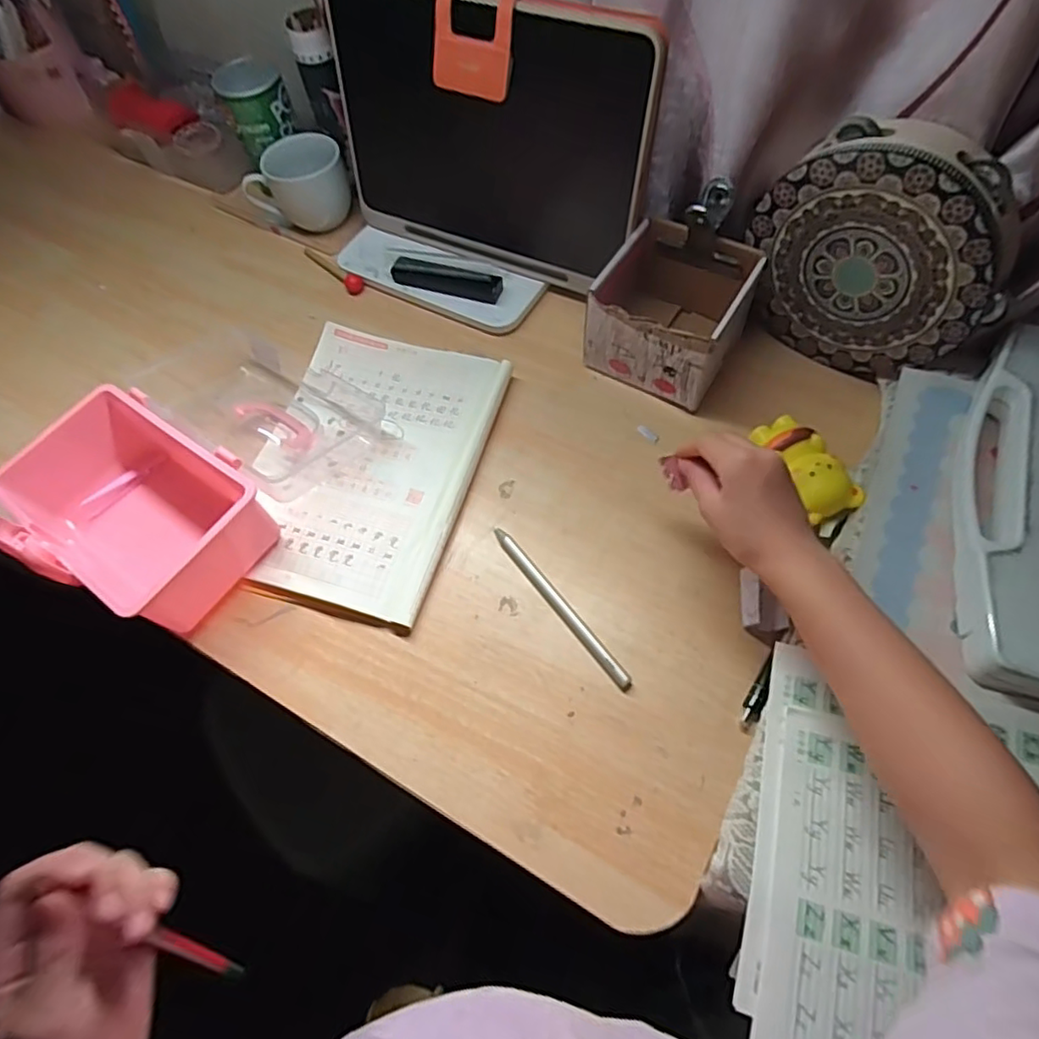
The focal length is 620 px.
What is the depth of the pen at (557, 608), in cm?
44.6
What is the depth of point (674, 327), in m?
0.482
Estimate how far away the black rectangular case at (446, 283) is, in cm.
60.3
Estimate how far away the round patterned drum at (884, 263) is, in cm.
46.2
